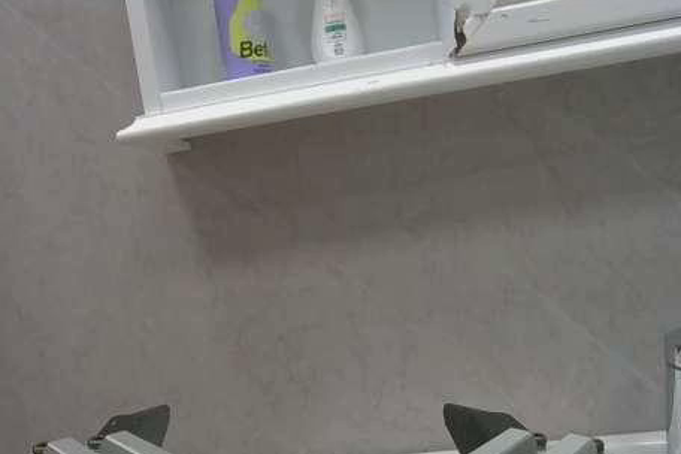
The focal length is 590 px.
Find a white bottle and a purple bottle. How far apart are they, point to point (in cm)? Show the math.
White bottle: at (336, 33), depth ≈ 54.0 cm
Purple bottle: at (247, 45), depth ≈ 53.5 cm
Difference in the image plane ≈ 8.4 cm
Depth difference = 54.0 - 53.5 = 0.5 cm
Distance = √(difference in the image plane² + depth difference²) = √(8.4² + 0.5²) = 8.4 cm
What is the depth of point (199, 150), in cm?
62.7
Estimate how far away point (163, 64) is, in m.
0.549
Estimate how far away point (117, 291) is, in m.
0.667
